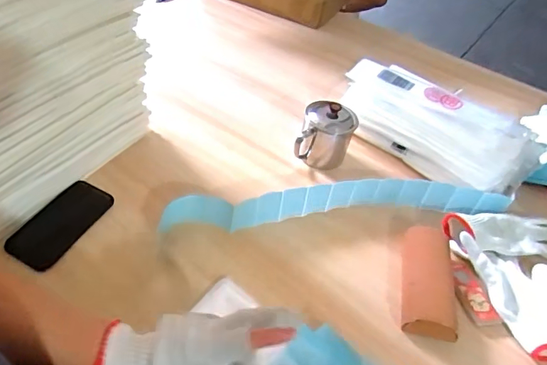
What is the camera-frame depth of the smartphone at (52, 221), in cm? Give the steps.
Opposite edges: (20, 262), (96, 186)
Actual size parallel to the image plane ≈ 15.5 cm
Size in the image = √((96 - 20)² + (262 - 186)²) = 107 px
Focal length ≈ 440 px
Distance from the camera = focal length × actual size / size in the image = 440 × 15.5 / 107 = 63.7 cm
